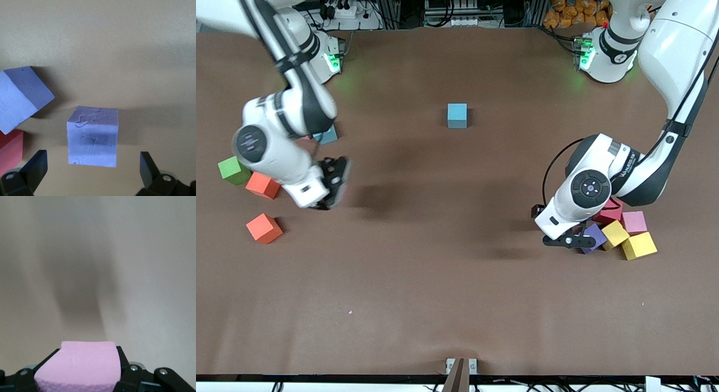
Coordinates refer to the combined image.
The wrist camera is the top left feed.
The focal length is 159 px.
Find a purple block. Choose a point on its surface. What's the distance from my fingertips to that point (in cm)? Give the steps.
Where the fingertips would meet: pixel (93, 159), depth ~ 16.4 cm
Purple block: pixel (92, 136), depth ~ 19.1 cm
Ahead = object depth - fingertip depth = 19.1 - 16.4 = 2.7 cm
Right of the fingertips ~ -0.3 cm
Down from the fingertips ~ -1.8 cm
Distance = sqrt(ahead**2 + right**2 + down**2) = sqrt(2.7**2 + (-0.3)**2 + (-1.8)**2) = 3.3 cm
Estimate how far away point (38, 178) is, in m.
0.13
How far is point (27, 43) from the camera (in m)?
0.22
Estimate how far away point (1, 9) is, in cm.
21.3
